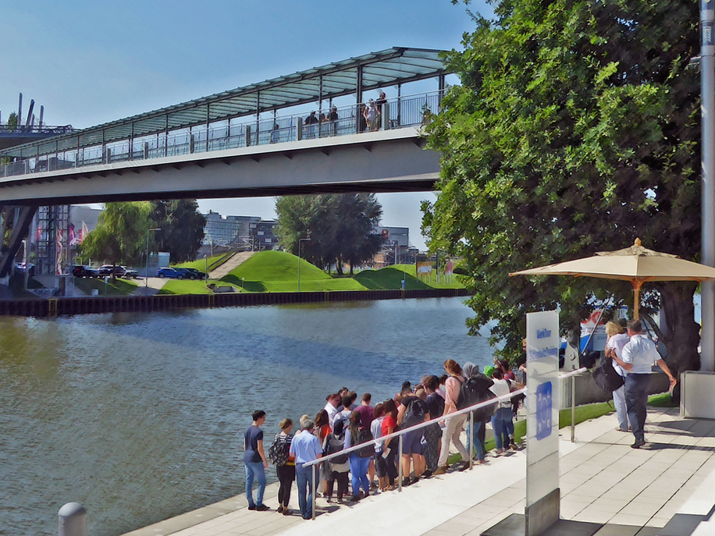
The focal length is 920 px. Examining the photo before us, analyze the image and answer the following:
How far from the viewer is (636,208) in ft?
58.3

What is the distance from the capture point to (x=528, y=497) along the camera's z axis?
9.39 meters

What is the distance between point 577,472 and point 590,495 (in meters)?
1.11

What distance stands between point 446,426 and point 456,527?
172 inches

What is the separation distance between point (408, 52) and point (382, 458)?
2368 cm

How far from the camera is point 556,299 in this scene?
19.5 metres

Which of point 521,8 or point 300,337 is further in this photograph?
point 300,337

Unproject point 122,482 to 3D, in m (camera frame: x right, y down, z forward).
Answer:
(-4.98, 4.53, 19.24)

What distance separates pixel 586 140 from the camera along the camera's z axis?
17027mm

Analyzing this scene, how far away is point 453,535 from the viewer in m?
9.75

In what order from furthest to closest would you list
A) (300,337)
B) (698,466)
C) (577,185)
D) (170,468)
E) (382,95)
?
(300,337)
(382,95)
(170,468)
(577,185)
(698,466)

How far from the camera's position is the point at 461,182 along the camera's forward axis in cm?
1964

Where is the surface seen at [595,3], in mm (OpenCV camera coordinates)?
(4424, -4973, 17608)

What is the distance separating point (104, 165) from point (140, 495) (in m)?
33.8

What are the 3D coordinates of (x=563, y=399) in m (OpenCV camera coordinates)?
(2.96, 1.91, 14.09)

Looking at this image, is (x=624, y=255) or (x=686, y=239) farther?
(x=686, y=239)

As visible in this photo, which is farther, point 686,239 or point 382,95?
point 382,95

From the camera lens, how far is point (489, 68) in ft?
64.6

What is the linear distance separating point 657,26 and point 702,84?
2.52m

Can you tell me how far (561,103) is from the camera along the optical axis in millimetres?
17938

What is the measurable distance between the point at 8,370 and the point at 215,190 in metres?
12.6

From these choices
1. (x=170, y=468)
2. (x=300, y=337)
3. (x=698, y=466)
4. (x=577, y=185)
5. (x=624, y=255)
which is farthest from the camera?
(x=300, y=337)

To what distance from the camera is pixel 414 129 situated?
1166 inches
